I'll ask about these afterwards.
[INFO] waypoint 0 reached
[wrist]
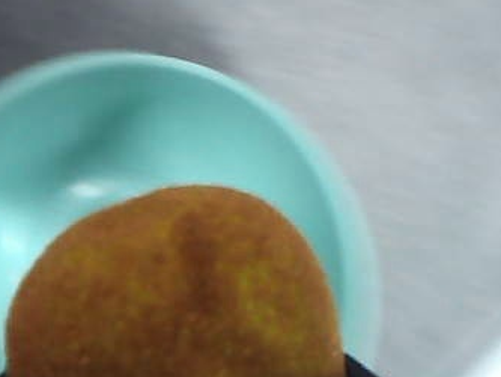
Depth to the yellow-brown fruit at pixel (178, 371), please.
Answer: 9.4cm
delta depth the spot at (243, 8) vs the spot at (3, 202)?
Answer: 3.7cm
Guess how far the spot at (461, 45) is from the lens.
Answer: 25.1cm
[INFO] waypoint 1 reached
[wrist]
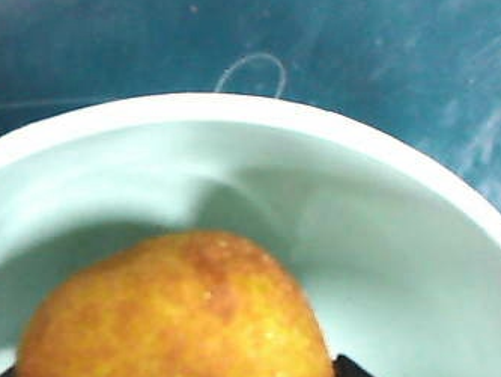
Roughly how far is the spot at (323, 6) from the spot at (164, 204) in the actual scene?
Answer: 5.6cm
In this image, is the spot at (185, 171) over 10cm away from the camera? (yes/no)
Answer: yes
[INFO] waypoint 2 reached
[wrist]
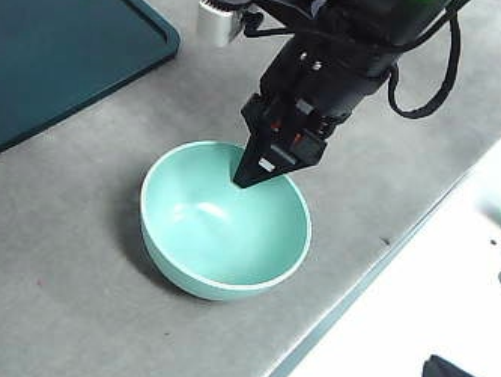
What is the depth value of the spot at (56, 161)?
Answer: 50.7cm
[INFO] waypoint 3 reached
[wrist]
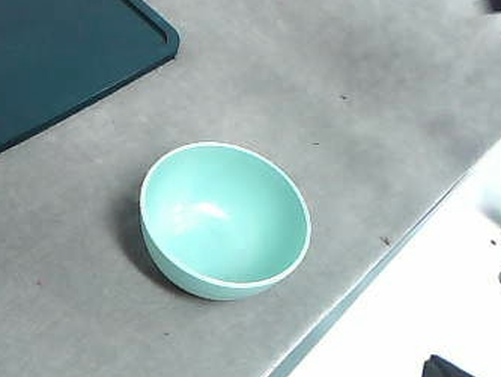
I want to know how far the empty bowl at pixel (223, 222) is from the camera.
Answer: 51.5cm
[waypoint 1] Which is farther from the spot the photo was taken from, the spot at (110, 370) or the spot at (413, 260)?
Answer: the spot at (413, 260)
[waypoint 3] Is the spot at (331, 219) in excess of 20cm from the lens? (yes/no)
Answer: yes
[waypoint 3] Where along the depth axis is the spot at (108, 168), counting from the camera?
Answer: 52.0cm
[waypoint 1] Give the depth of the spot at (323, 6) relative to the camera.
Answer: 15.1cm
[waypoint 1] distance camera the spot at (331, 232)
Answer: 13.5cm
